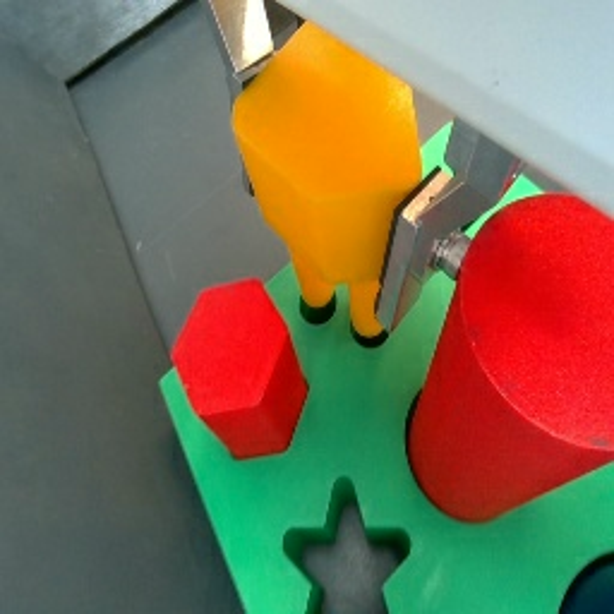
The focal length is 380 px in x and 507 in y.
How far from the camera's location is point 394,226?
0.384ft

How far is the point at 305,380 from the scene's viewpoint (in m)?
0.199

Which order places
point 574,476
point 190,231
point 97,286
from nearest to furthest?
point 574,476, point 97,286, point 190,231

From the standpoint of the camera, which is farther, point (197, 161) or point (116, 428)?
point (197, 161)

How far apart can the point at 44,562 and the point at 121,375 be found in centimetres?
9.5

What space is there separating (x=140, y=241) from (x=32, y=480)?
191mm

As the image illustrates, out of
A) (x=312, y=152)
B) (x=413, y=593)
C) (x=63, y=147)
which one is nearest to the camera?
(x=312, y=152)

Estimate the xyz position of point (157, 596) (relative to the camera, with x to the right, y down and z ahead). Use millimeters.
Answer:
(-68, 102, 176)

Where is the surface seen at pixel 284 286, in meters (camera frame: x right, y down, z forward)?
(-0.009, -0.010, 0.227)

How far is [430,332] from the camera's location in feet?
0.655

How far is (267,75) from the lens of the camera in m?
0.140

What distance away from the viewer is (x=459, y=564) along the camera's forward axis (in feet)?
0.515

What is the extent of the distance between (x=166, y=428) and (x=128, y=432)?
0.024m

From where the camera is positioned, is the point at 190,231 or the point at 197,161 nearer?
the point at 190,231

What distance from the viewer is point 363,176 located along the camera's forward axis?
119mm

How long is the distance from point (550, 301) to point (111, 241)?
1.044 feet

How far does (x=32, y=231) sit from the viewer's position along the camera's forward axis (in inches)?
10.68

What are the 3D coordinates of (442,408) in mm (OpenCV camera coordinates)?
(45, 23, 117)

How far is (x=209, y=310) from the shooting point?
0.549 ft

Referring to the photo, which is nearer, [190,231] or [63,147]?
[190,231]

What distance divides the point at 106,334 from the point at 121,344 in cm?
1.1

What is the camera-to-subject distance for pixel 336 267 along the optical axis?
143 millimetres

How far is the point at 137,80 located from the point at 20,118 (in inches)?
5.20
